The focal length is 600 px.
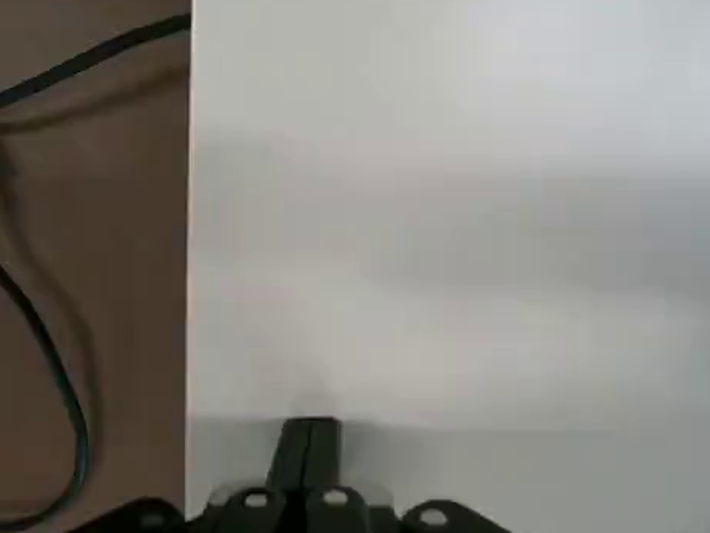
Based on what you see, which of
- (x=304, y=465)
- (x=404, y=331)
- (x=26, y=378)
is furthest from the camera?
(x=26, y=378)

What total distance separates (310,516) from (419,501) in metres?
0.061

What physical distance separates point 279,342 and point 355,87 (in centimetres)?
6.4

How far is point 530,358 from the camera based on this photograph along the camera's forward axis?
5.86 inches

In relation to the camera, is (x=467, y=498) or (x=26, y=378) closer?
(x=467, y=498)

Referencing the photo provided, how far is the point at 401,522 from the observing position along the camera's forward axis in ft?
0.353

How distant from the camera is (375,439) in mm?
153

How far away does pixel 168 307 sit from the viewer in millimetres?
364

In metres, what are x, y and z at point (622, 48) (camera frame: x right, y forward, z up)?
(0.060, 0.133, 0.049)

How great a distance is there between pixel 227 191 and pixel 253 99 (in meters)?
0.022

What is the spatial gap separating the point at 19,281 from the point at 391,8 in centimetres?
31.9

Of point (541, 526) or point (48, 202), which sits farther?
point (48, 202)

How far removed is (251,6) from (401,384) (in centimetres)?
9.5

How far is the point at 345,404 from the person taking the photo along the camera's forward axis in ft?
0.496

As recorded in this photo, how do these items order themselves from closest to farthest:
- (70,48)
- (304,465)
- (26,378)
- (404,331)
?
(304,465)
(404,331)
(70,48)
(26,378)

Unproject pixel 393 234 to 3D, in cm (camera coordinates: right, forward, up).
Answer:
(0.9, 14.2, 0.8)

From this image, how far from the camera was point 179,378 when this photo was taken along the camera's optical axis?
37.5cm

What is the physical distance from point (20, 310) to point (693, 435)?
34.4 centimetres

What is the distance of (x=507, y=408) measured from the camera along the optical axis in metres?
0.152

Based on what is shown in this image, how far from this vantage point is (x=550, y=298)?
0.145 metres

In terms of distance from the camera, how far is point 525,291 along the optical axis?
0.145 meters

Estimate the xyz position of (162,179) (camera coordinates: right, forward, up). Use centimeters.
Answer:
(-11.2, 34.5, 5.1)

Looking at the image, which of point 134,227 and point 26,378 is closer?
point 134,227
